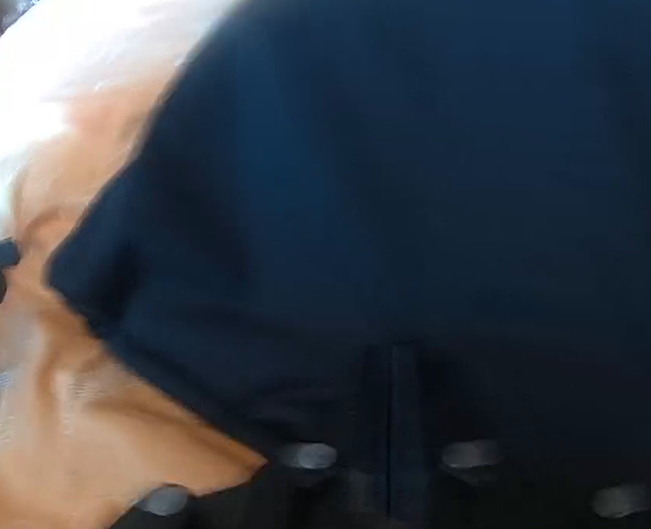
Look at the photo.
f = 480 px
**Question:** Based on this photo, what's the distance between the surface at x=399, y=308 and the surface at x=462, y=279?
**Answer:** 16 mm

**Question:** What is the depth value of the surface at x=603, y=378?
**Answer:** 84 mm

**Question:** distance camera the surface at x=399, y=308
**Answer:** 108 mm

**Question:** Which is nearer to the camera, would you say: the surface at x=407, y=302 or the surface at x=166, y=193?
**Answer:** the surface at x=407, y=302

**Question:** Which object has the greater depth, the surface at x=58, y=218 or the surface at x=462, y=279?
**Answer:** the surface at x=58, y=218

